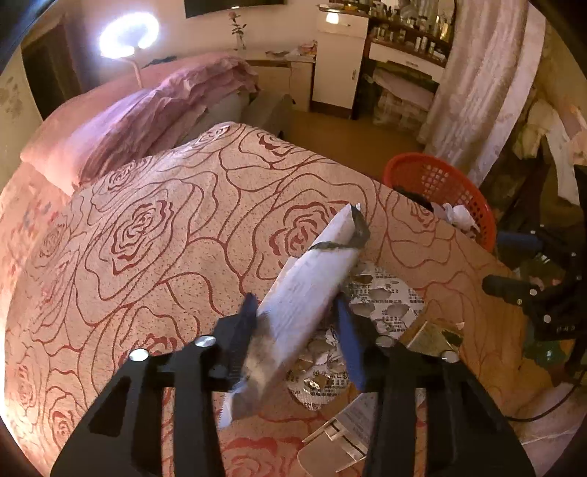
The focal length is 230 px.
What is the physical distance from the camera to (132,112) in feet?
1.274

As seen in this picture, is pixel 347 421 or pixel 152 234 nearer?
pixel 347 421

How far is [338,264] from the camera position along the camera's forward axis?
4.92 inches

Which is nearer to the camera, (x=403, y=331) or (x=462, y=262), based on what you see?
(x=403, y=331)

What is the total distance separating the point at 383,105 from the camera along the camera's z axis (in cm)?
121.1

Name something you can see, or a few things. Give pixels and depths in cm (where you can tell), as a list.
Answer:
- rose-patterned bedspread (165,220): 17.6 cm
- curtain (477,84)
- long white wrapper (316,279): 12.1 cm
- red basket (433,176): 33.3 cm
- flattened silver carton (345,437)

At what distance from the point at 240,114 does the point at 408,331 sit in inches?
36.30

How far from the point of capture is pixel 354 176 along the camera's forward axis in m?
0.211

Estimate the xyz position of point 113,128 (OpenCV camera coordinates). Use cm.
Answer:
(-42.3, -27.2, 35.5)

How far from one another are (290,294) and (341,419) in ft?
0.236

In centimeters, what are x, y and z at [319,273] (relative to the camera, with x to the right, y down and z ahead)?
(1.4, 1.6, 12.3)

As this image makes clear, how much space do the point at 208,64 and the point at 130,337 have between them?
32.57 inches

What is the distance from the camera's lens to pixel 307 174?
0.687 feet

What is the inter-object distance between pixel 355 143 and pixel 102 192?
1.289 meters

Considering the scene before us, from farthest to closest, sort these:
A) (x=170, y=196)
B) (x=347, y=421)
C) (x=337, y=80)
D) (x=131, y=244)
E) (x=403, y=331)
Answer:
(x=337, y=80)
(x=170, y=196)
(x=131, y=244)
(x=403, y=331)
(x=347, y=421)

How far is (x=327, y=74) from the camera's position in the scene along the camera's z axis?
1.128 m

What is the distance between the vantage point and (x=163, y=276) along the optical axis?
149 mm

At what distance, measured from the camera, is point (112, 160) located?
14.34 inches
